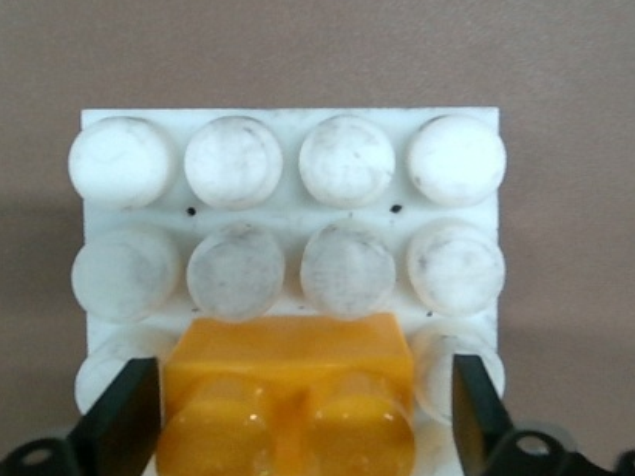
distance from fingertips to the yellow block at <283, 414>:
2 cm
